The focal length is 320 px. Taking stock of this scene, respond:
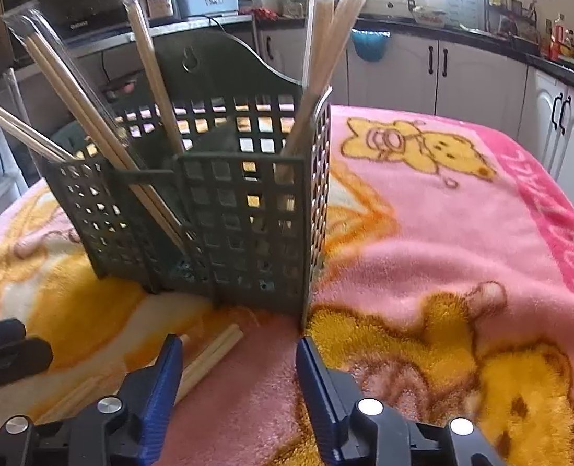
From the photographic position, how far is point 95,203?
0.571ft

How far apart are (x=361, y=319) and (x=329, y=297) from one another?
27mm

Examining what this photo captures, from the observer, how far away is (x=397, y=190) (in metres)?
0.303

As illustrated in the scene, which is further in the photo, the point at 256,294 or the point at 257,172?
the point at 256,294

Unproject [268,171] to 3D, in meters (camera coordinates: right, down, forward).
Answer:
(-0.007, -0.026, 0.132)

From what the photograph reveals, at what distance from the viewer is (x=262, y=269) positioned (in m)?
0.174

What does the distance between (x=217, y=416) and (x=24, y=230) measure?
0.343 m

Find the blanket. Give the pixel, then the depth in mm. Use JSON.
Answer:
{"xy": [478, 257], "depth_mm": 222}

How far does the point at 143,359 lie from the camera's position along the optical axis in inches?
6.59

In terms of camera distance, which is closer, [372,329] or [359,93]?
[372,329]

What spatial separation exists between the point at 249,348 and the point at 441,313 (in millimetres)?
119

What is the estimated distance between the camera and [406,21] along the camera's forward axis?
133.3 centimetres

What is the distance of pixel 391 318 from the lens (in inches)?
7.18

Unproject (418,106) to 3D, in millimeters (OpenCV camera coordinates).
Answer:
(596, -566, 1271)

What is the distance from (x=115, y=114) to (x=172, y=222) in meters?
0.109

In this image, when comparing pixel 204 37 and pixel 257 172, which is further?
pixel 204 37

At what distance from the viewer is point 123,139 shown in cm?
15.4

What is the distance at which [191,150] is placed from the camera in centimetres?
15.2
